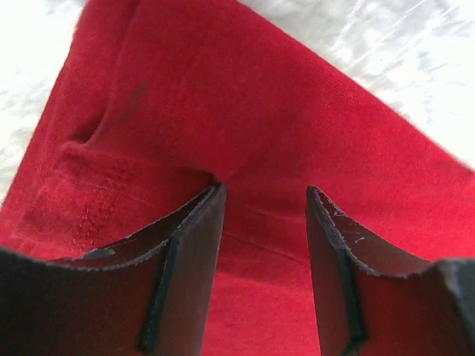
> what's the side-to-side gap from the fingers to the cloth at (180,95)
Left: 30 millimetres.
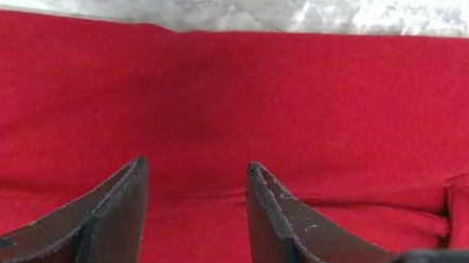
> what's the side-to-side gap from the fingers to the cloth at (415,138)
Right: 135 millimetres.
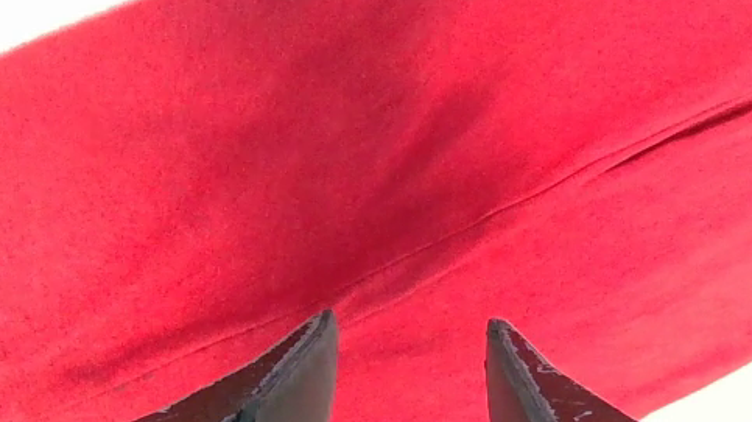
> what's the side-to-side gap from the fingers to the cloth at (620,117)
Right: 65 millimetres.
